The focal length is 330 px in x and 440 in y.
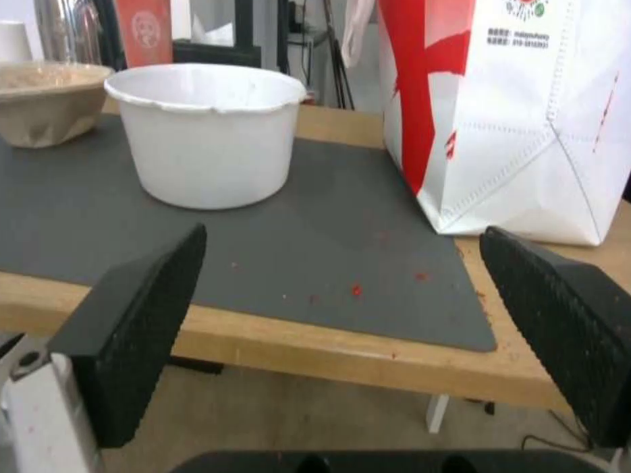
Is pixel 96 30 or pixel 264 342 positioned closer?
pixel 264 342

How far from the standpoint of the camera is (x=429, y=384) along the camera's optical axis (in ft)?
0.77

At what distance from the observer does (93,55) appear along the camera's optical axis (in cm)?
73.3

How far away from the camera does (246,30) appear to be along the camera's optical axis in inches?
35.29

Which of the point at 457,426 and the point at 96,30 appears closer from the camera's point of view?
the point at 96,30

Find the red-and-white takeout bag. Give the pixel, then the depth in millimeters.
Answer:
(517, 108), 323 millimeters

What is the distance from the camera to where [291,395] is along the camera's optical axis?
3.914 ft

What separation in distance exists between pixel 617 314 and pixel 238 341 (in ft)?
0.68

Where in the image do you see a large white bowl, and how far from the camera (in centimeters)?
(206,134), 32.2 centimeters

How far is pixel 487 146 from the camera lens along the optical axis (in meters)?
0.34

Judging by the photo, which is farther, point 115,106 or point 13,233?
point 115,106

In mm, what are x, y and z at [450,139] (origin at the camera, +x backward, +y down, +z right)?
(-338, -76, 140)

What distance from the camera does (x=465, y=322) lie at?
0.26m

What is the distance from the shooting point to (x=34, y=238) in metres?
0.29

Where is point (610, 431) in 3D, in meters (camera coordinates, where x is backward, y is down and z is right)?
(-0.071, 0.032, 0.065)

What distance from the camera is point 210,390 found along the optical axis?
116.8cm

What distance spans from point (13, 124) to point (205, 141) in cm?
31.0

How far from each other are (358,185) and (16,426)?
430mm

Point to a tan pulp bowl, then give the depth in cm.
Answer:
(41, 100), 42.3 cm

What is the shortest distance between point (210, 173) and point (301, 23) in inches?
77.72
